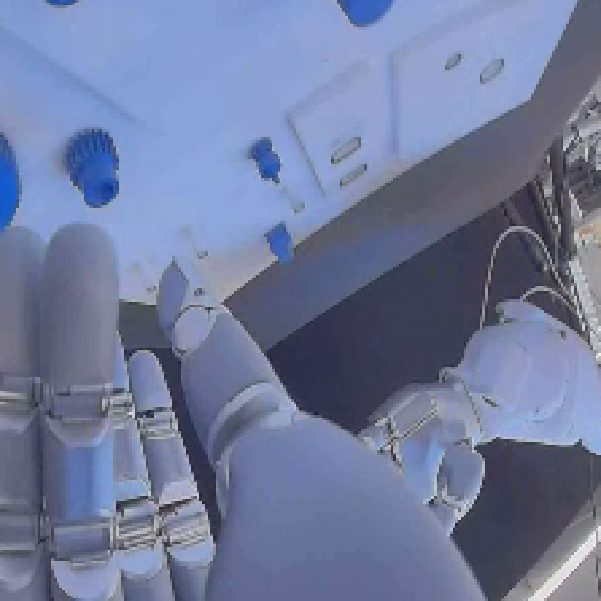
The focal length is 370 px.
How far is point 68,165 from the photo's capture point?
13.8 centimetres

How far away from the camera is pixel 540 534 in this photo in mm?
1090

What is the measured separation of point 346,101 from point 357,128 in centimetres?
3.0

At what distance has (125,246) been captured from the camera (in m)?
0.218

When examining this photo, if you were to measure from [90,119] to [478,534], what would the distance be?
4.307 ft

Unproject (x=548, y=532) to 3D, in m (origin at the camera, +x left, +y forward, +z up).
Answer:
(-0.981, 1.099, -0.622)

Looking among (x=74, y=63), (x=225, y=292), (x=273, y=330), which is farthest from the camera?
(x=273, y=330)

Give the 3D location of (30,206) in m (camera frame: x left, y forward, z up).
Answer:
(0.122, 0.143, 0.044)

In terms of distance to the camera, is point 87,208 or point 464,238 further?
point 464,238

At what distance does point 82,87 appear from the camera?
0.389 ft

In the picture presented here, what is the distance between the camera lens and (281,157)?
0.788 feet

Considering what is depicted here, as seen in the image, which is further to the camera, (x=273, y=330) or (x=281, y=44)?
(x=273, y=330)

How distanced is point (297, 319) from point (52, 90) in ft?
2.043

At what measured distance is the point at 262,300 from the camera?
495 mm

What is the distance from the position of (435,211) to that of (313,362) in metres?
0.388

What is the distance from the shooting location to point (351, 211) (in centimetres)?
38.4

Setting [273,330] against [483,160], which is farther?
[273,330]

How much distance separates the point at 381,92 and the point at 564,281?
0.701 m

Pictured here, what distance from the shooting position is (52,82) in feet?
0.355

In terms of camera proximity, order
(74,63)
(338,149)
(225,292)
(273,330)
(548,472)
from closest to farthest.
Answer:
(74,63)
(338,149)
(225,292)
(273,330)
(548,472)

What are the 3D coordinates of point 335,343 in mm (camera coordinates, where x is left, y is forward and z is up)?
(-77, 801, -74)

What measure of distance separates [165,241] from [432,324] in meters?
0.663

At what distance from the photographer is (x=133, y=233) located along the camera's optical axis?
0.213 metres
